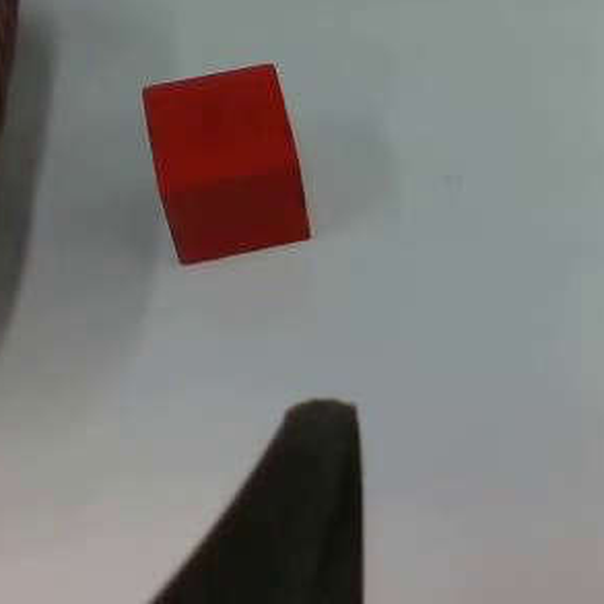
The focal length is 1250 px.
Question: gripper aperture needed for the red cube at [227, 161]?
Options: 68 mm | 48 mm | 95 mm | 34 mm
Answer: 48 mm

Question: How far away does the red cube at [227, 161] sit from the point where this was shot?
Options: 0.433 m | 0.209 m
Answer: 0.433 m

